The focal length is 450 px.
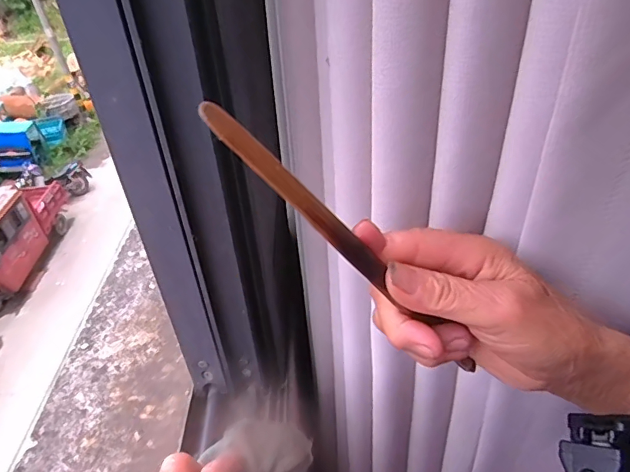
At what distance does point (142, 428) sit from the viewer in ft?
1.20

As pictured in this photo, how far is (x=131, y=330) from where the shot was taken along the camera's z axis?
445 mm

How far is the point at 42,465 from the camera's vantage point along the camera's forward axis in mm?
346

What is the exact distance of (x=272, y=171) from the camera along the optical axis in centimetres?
15.9

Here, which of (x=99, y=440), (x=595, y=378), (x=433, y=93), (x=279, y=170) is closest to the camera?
(x=279, y=170)

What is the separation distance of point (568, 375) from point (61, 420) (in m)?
0.38

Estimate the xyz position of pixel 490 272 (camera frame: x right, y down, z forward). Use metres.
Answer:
(0.084, 0.017, 0.218)

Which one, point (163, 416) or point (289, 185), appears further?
point (163, 416)

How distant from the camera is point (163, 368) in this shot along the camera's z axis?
0.41 meters

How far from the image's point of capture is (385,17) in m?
0.18

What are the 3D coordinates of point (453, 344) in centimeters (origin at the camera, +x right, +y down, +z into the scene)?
(7.0, 5.5, 23.0)

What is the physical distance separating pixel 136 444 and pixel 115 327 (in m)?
0.13

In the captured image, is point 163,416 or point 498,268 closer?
point 498,268

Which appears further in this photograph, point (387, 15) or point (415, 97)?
point (415, 97)

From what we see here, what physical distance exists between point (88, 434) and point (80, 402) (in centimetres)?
3.4

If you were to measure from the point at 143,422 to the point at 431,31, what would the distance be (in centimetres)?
35.1

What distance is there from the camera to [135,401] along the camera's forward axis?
0.39 m

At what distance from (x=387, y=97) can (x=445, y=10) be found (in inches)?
1.64

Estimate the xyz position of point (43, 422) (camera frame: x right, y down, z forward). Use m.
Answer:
(-0.224, 0.154, 0.375)

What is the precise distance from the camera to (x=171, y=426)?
1.192 feet

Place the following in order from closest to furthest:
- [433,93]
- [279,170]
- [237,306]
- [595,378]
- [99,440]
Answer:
[279,170]
[433,93]
[595,378]
[237,306]
[99,440]

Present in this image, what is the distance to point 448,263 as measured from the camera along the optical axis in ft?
0.71

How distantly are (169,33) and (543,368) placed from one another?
232mm
